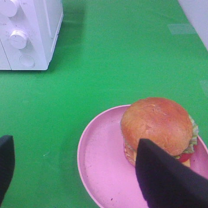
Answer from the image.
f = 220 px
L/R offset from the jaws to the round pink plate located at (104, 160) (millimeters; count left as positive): -52
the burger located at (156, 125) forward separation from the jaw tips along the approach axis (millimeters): 158
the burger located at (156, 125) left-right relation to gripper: right
